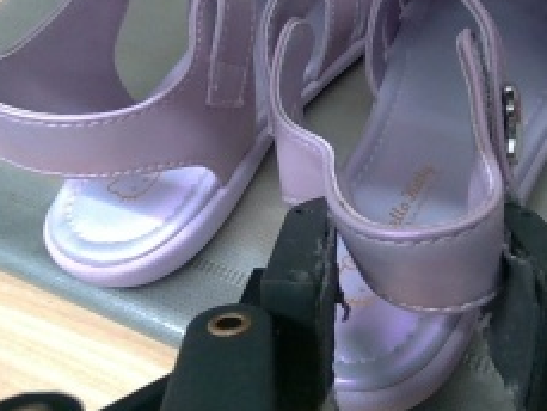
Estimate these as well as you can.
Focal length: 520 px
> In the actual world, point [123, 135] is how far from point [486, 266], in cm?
Roughly 9 centimeters.
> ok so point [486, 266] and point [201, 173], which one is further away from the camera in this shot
Point [201, 173].
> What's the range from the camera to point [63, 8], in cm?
Roughly 16 centimeters.
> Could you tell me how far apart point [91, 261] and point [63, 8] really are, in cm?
Roughly 7 centimeters.
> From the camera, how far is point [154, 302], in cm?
Roughly 16 centimeters.
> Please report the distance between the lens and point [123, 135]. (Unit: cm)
Roughly 13 centimeters.
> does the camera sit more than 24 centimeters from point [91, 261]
No.
